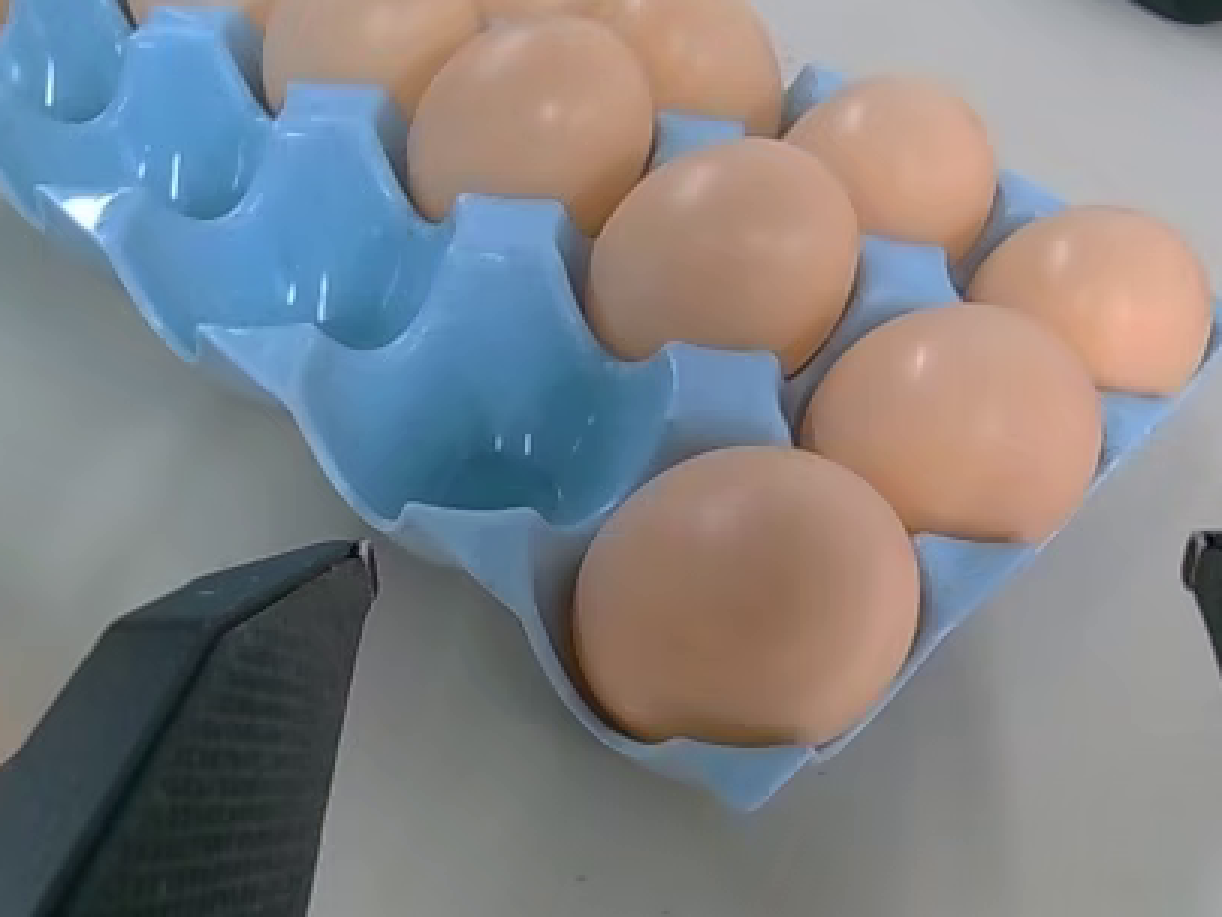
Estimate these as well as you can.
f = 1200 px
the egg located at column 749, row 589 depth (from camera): 5 inches.
